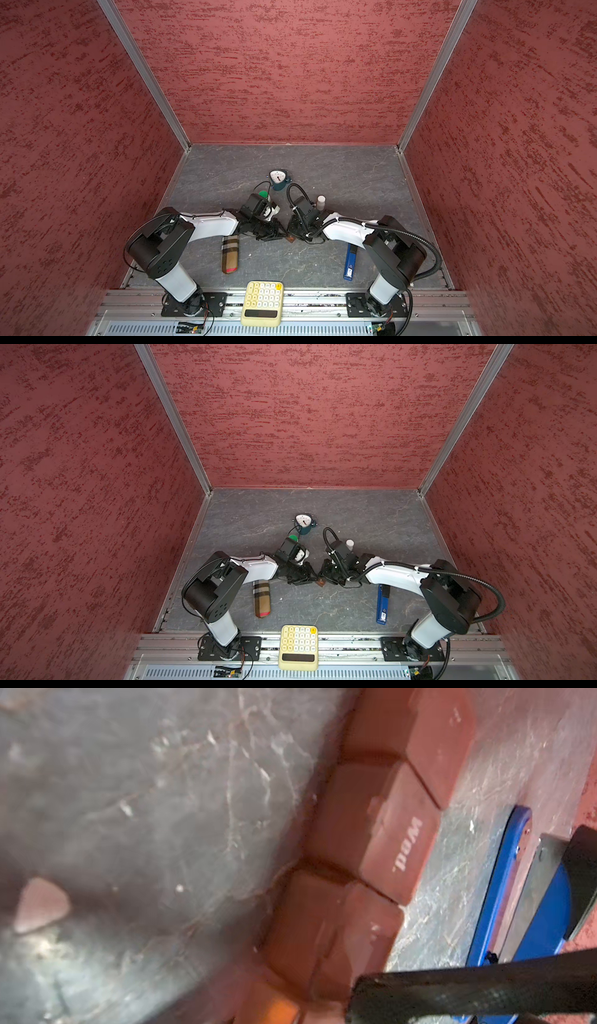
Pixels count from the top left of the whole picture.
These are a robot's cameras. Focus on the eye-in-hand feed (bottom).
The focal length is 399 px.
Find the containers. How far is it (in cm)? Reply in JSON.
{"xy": [389, 828], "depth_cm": 10.0}
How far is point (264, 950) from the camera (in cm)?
11.1
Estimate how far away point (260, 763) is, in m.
0.09
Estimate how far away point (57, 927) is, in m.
0.07
